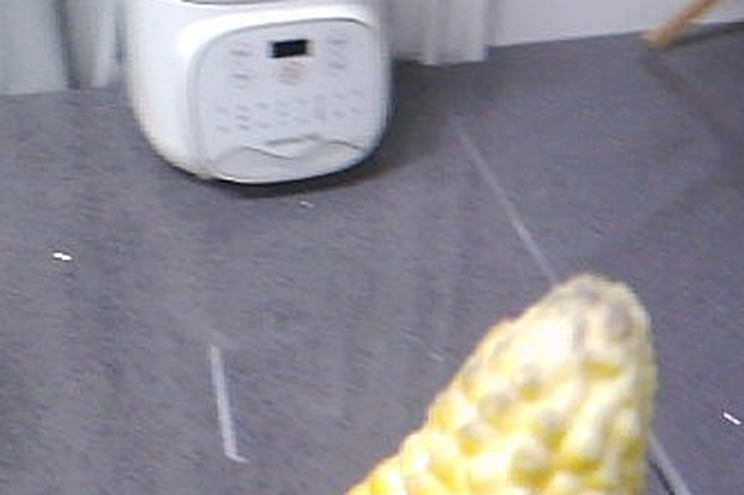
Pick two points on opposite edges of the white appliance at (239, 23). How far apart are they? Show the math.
Actual span ≈ 19.7 cm
Edges: (125, 26), (385, 20)
Span in the image = √((385 − 125)² + (26 − 20)²) = 260 px
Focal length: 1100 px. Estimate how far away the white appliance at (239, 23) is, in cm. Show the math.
Depth = focal length × actual span / span in the image = 1100 × 19.7 / 260 = 83.3 cm
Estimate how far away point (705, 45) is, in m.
1.143
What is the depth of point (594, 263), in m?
0.850
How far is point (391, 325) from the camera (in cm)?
78.8
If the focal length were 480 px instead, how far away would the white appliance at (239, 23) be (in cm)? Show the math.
Depth = focal length × actual span / span in the image = 480 × 19.7 / 260 = 36.4 cm
